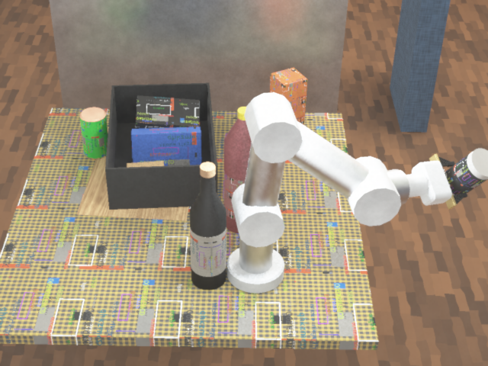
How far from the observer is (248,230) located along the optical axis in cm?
170.0

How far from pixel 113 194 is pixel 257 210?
1.499 ft

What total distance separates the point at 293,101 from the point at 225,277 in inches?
21.39

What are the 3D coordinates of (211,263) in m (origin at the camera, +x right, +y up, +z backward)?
(-0.068, -0.168, -1.759)

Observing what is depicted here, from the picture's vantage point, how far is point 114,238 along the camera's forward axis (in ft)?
6.348

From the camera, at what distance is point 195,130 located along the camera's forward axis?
212.1 centimetres

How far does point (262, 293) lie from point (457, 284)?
4.105 feet

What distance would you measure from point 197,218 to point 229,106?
0.935m

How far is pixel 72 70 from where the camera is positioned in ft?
8.219

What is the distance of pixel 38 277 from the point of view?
1.828m

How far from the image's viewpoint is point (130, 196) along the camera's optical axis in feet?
6.551

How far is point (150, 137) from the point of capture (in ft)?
6.889

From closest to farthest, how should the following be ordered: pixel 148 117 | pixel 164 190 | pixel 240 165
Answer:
pixel 240 165
pixel 164 190
pixel 148 117

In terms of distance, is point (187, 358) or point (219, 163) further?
point (187, 358)

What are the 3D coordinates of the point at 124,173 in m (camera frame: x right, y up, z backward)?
(-0.277, 0.022, -1.955)

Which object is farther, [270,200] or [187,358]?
[187,358]

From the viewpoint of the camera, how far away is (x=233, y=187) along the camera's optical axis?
1.880 m
